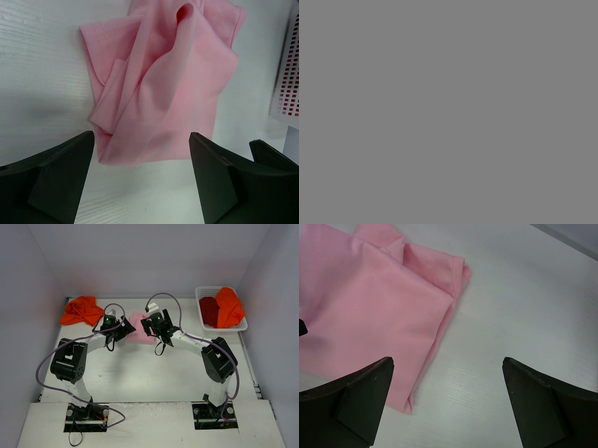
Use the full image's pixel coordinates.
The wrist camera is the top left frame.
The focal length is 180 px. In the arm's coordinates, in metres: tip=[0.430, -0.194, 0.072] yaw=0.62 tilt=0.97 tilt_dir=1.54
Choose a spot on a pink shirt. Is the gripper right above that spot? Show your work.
Pink shirt: at (163, 84)
Going straight down, the gripper lands at: (138, 134)
Error right in the image ≈ 0.011 m
Error up in the image ≈ 0.041 m
Image right, in the arm's axes = (cos(yaw), sin(yaw)) = (cos(0.62), sin(0.62)) = (0.814, 0.581)
Image up, in the arm's axes = (-sin(yaw), cos(yaw)) = (-0.581, 0.814)
Move = error right × image right + error up × image up = 0.011 × (0.814, 0.581) + 0.041 × (-0.581, 0.814) = (-0.015, 0.040) m
Goal = tip + move = (0.430, -0.194) + (-0.015, 0.040) = (0.415, -0.154) m
Distance to move = √((-0.015)² + 0.040²) = 0.043 m
Lined up (within 0.02 m)? 0.043 ≥ 0.02, so no
